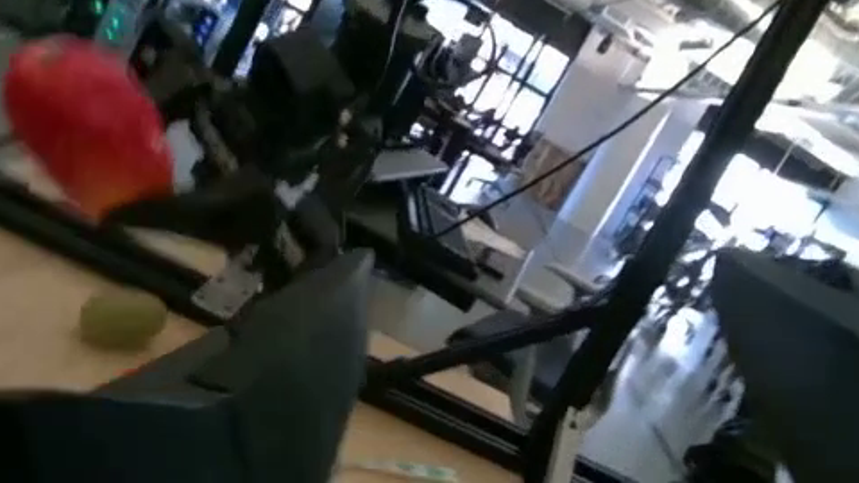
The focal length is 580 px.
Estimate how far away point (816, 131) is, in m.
4.91
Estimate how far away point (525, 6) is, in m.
5.36
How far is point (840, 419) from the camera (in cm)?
7.3
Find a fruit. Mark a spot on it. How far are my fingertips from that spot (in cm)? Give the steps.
Where the fingertips would meet: pixel (539, 268), depth: about 11.0 cm
Fruit: pixel (81, 113), depth: about 22.6 cm
Ahead = object depth - fingertip depth = 22.6 - 11.0 = 11.6 cm
Right of the fingertips: about -17.0 cm
Down from the fingertips: about -4.0 cm
Distance = sqrt(ahead^2 + right^2 + down^2) = sqrt(11.6^2 + (-17.0)^2 + (-4.0)^2) = 21.0 cm
